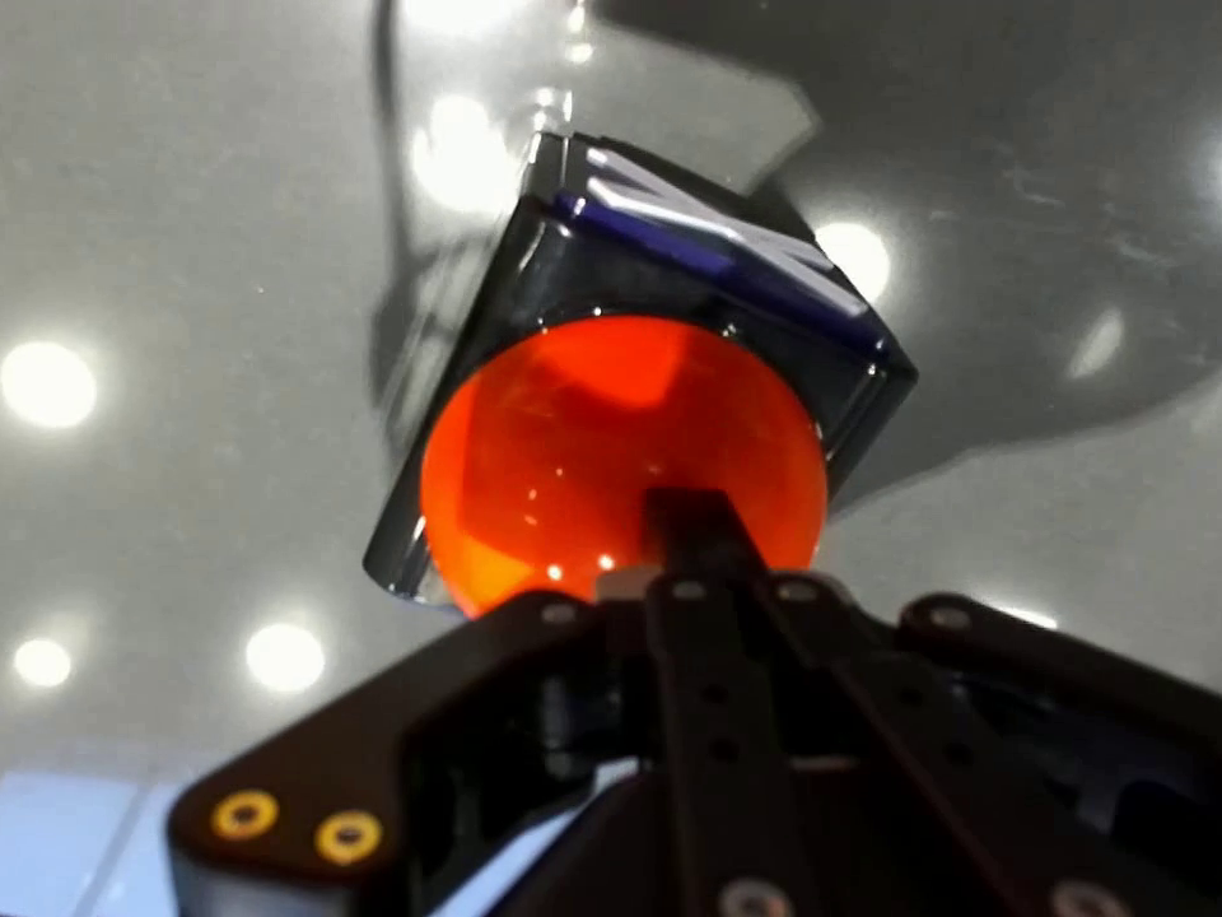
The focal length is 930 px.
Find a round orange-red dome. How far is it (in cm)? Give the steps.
Location: (574, 434)
Edge pixels: (420, 484), (815, 425)
Apparent size = sqrt((815 - 420)^2 + (484 - 425)^2) = 399 px
Actual size: about 8.1 cm
Distance = focal length * actual size / apparent size = 930 * 8.1 / 399 = 18.9 cm
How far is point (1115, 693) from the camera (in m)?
0.11
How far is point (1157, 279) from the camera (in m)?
0.26
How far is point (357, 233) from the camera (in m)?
0.27
